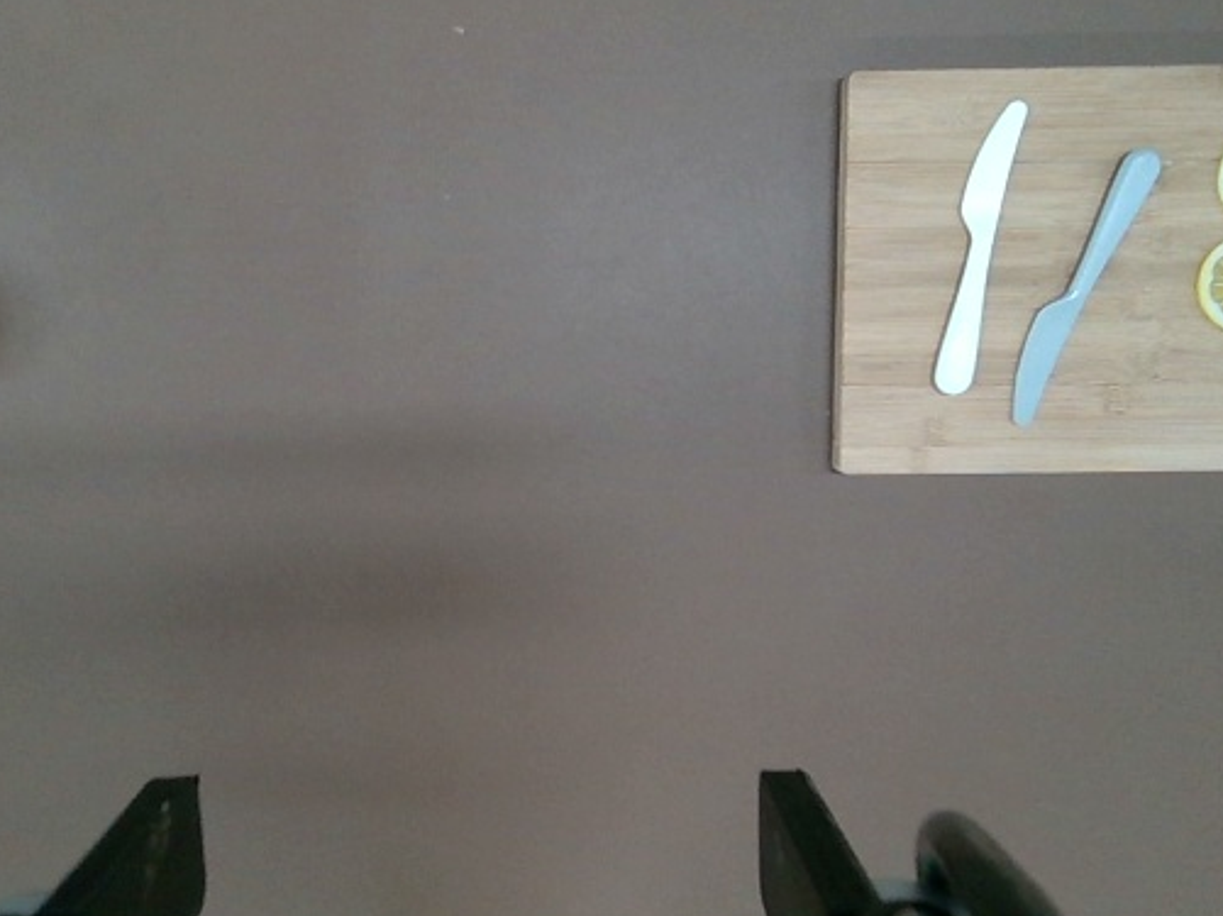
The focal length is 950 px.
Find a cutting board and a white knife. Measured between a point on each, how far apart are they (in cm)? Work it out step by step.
Cutting board: at (1153, 389), depth ~ 57.1 cm
White knife: at (989, 172), depth ~ 55.4 cm
Gap in the image plane ~ 16.7 cm
Depth gap = 57.1 - 55.4 = 1.7 cm
Straight-line distance = sqrt(gap in the image plane**2 + depth gap**2) = sqrt(16.7**2 + 1.7**2) = 16.8 cm
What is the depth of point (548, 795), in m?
0.626
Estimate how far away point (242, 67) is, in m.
0.570
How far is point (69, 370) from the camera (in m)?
0.596
